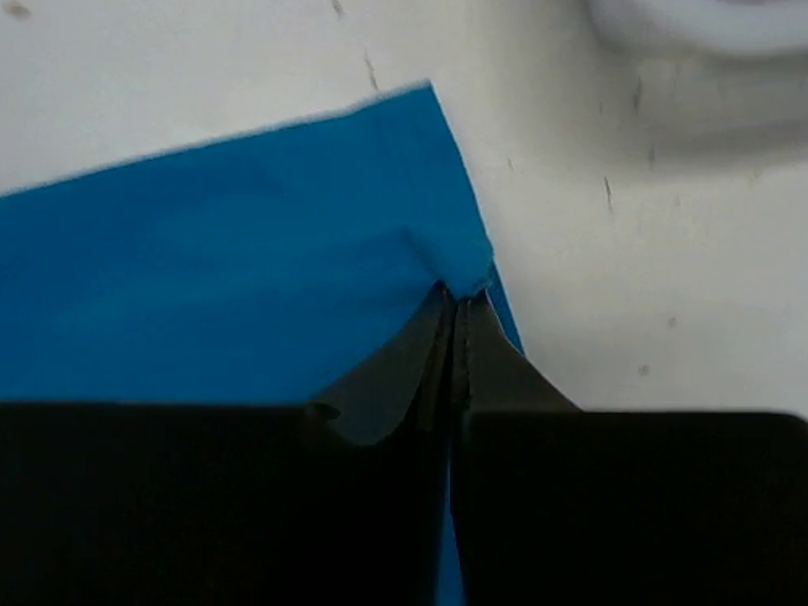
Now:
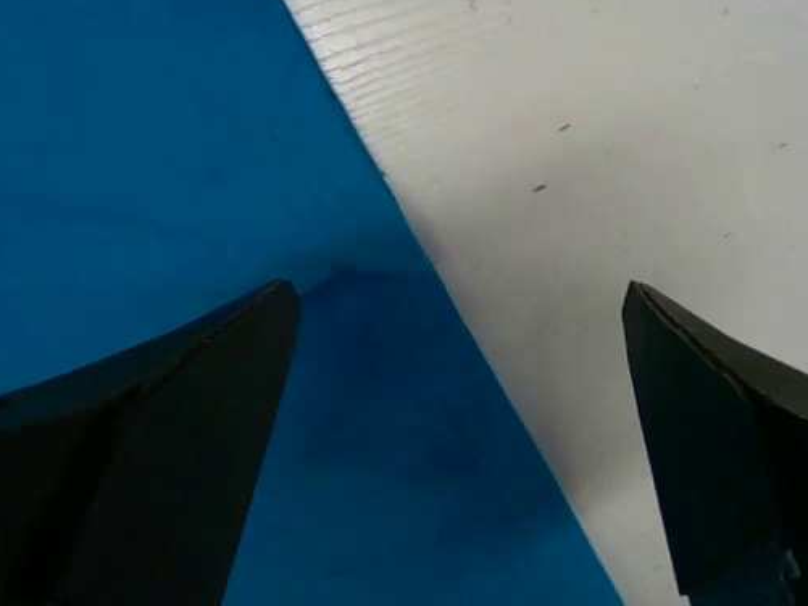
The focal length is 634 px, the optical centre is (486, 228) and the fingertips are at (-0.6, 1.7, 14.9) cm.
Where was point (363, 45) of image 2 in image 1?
[522, 227]
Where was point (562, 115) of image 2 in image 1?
[667, 311]
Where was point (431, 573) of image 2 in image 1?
out of view
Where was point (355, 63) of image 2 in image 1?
[513, 242]
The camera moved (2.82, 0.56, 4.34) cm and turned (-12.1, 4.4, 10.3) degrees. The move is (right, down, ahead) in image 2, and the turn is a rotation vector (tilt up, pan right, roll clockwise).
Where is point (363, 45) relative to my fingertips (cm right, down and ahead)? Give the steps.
Same point in image 1: (522, 227)
Lens distortion: small
Corrected for the turn = (522, 227) rotated by (12.1, -4.4, -10.3) degrees = (461, 90)
Disparity in x = 461 - 363 = 98 px
Pixels from centre = 461 - 486 = -25 px
Depth = (focal length · move right - pixels from centre · move ahead) / disparity = (634 · 2.82 - (-25) · 4.34) / 98 = (1787.88 - (-108.5)) / 98 = 1896.38 / 98 = 19.4 cm
Right of the camera = (x - centre x) · depth / focal length = (363 - 486) · 19.4 / 634 = -3.8 cm
Down from the camera = (y - centre y) · depth / focal length = (45 - 228) · 19.4 / 634 = -5.6 cm
From the fingertips = (right, down, depth) - fingertips = (-3.8, -5.6, 19.4) - (-0.6, 1.7, 14.9) = (-3.2, -7.3, 4.5) cm
Between the fingers? no
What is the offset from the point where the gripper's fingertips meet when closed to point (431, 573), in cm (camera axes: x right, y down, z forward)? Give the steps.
Same point in image 1: out of view, so can't triangulate
Estimated depth ≈ 21.4 cm
Right of the camera ≈ -1.9 cm
Down from the camera ≈ 11.8 cm
From the fingertips = (right, down, depth) - fingertips = (-1.9, 11.8, 21.4) - (-0.6, 1.7, 14.9) = (-1.3, 10.1, 6.5) cm
Between the fingers? no
